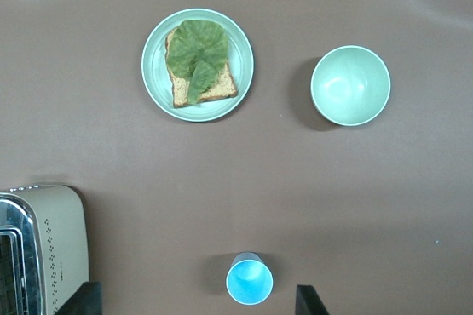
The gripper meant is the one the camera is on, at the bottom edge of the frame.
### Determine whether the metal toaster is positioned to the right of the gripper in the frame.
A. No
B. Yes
A.

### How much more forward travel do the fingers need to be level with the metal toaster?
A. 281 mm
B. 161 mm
A.

